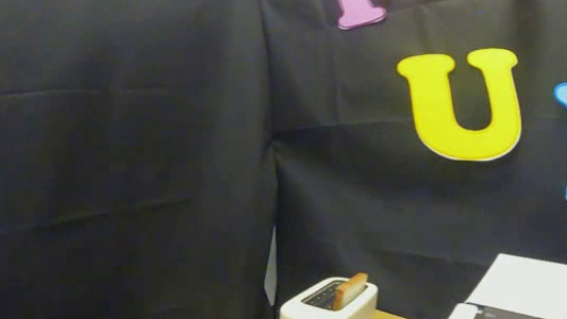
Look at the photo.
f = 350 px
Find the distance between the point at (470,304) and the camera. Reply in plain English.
The point at (470,304) is at a depth of 36.7 cm.

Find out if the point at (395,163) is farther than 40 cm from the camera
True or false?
True.

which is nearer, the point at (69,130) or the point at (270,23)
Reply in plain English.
In the comparison between the point at (69,130) and the point at (270,23), the closer to the camera is the point at (69,130).

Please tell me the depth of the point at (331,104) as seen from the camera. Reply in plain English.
The distance between the lens and the point at (331,104) is 110.9 cm.

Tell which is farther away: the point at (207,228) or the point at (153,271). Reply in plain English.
In this photo, of the point at (207,228) and the point at (153,271), the more distant one is the point at (207,228).

